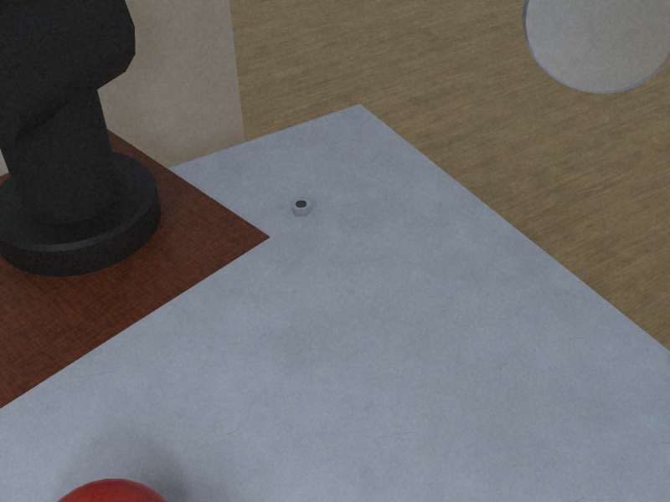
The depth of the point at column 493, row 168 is 191.3 centimeters.
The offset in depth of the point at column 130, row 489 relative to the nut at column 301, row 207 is -27.4 centimeters.
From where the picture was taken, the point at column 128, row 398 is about 53.4 centimeters away.
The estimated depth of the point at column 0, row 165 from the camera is 103.2 centimeters.
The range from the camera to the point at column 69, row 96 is 55.3 centimeters.
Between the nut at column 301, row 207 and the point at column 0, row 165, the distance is 55.6 centimeters.
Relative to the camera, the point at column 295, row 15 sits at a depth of 260.2 centimeters.
